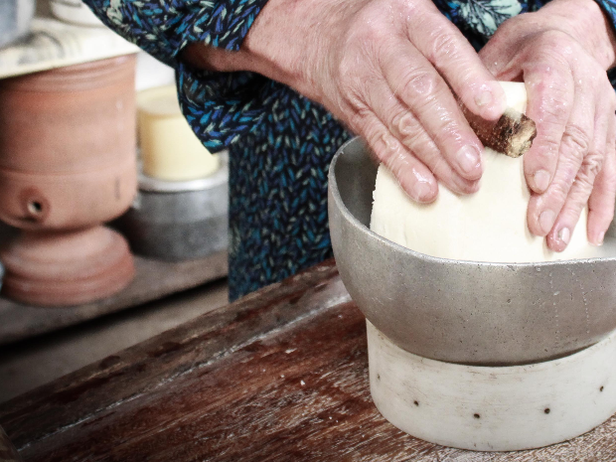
Work out which of the stacked pottery near 64,179 and the metal container near 552,287 is closer to the camera.

the metal container

